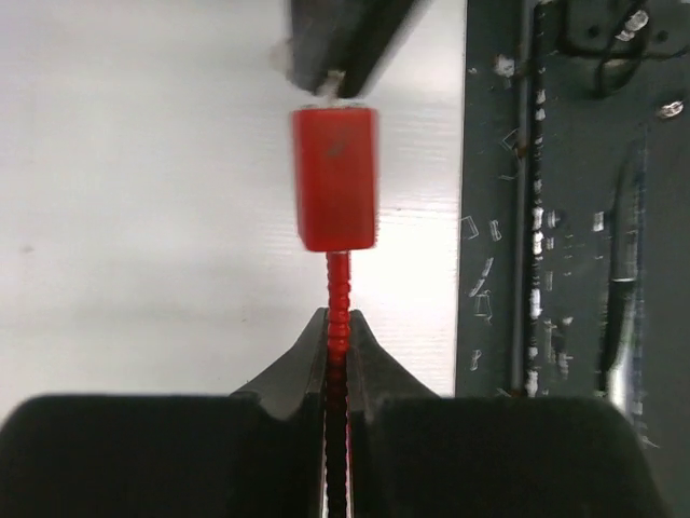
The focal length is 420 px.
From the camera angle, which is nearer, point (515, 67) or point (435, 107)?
point (435, 107)

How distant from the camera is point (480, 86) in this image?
0.254 meters

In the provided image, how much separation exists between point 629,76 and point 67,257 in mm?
328

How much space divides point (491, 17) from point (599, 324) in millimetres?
196

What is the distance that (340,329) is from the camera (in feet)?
0.345

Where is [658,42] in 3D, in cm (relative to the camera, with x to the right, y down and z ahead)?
(18.0, -12.9, 24.1)

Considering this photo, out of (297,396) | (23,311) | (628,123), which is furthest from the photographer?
(628,123)

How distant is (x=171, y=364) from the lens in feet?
0.726

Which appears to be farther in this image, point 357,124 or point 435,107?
point 435,107

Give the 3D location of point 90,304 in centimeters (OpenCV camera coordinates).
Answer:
(-13.4, 2.1, 21.6)

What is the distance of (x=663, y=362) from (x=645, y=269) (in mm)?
56

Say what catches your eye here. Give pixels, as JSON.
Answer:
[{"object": "beaded cable", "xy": [337, 292]}]

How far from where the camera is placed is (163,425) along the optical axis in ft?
0.107

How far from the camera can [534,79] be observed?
251mm

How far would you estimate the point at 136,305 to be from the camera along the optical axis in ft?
0.718

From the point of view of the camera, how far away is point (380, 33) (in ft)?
0.264

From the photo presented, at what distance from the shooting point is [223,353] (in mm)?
224

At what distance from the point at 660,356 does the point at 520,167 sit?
0.139 meters
